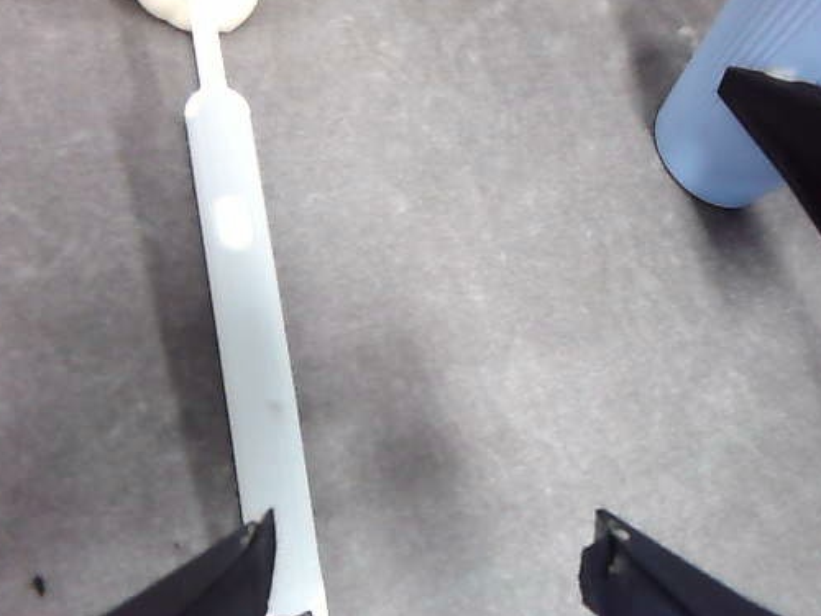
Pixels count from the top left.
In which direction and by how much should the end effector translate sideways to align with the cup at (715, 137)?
107 mm right
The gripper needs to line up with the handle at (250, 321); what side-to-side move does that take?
52 mm left
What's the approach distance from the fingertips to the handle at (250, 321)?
91 mm
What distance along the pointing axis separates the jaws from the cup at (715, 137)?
186 mm
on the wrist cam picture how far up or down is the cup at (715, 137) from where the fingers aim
61 mm up
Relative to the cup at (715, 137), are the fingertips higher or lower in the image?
lower
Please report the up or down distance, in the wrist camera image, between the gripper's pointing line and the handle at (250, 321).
15 mm up
